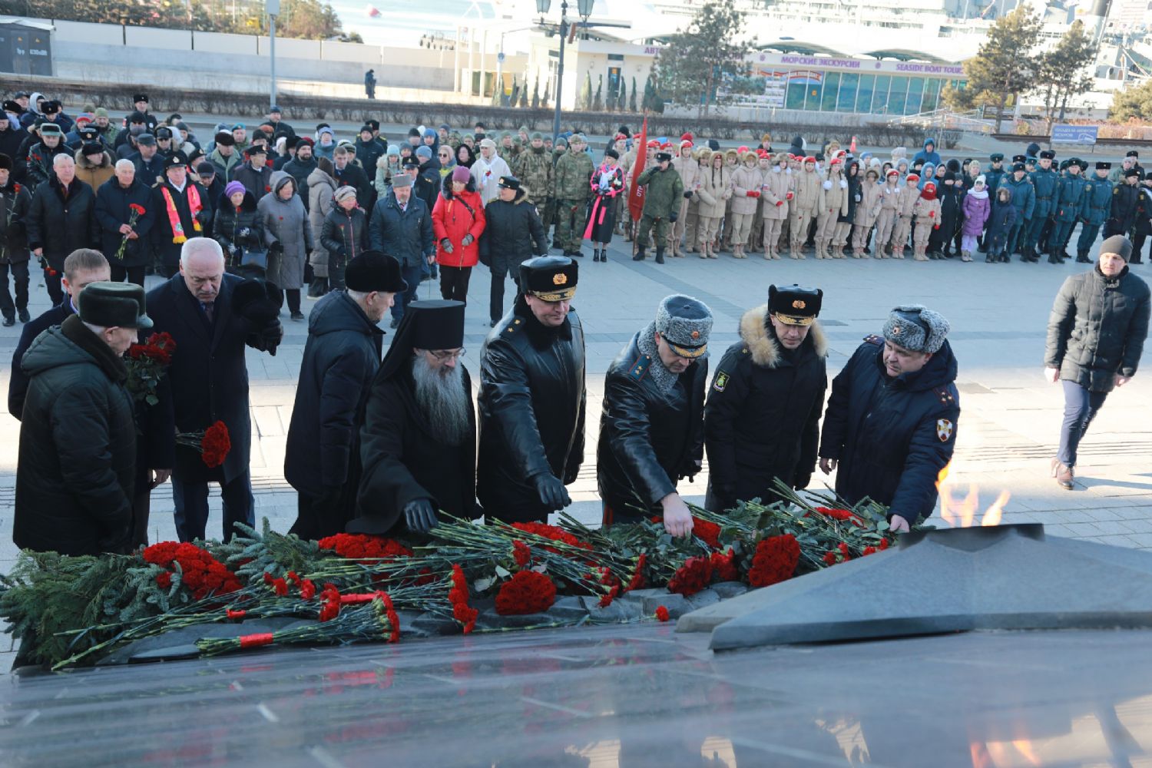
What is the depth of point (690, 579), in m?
3.398
